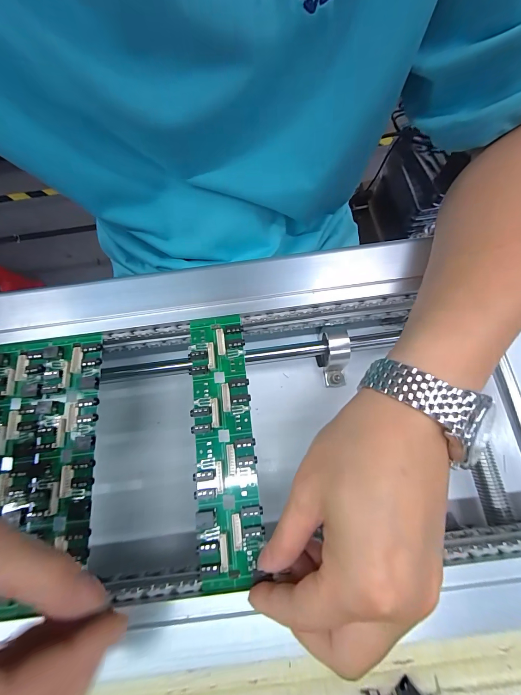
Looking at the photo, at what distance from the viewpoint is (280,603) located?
14.4cm

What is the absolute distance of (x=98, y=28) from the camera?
0.170 metres

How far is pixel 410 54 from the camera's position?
203mm

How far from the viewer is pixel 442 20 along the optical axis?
7.22 inches

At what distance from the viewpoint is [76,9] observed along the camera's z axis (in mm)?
162

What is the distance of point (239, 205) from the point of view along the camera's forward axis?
331 millimetres

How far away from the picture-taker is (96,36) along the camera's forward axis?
173 millimetres

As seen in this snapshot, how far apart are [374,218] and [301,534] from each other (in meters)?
0.665

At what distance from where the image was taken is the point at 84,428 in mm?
217

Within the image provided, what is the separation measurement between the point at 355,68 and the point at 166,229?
228 mm

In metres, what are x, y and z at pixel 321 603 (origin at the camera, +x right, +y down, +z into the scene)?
(0.026, 0.108, 0.123)

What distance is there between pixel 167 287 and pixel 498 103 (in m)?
0.372

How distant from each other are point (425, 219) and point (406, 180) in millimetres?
80

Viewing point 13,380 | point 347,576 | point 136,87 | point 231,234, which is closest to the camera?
point 347,576

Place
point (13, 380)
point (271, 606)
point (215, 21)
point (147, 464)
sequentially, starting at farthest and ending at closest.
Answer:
point (147, 464)
point (13, 380)
point (215, 21)
point (271, 606)

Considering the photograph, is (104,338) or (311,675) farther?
(104,338)

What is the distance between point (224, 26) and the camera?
0.562ft

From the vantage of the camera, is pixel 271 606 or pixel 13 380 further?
pixel 13 380

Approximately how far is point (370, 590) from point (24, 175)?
1.666 metres

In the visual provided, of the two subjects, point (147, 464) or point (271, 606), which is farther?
point (147, 464)

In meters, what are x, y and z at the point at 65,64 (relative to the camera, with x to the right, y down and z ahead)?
(-0.123, -0.179, 0.185)

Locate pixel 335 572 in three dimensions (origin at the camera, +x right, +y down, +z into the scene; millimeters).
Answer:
(31, 93, 121)

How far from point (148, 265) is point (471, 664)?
45.1 centimetres
